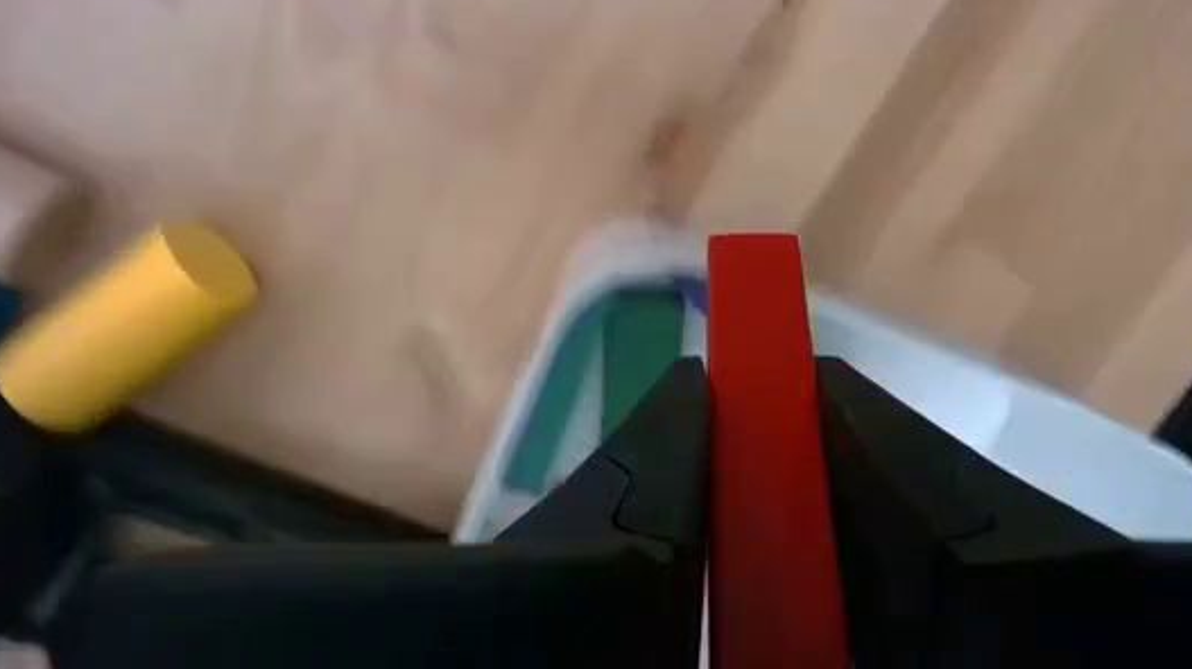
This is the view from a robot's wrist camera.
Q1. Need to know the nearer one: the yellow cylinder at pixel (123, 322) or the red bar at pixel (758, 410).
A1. red bar

